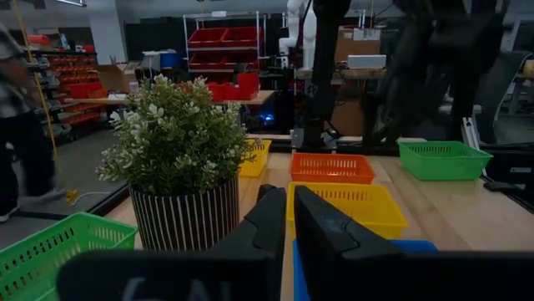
Input: Give me the fingertip distance to the potted plant at (178, 153). Roughly is fine.
Output: 0.19 metres.
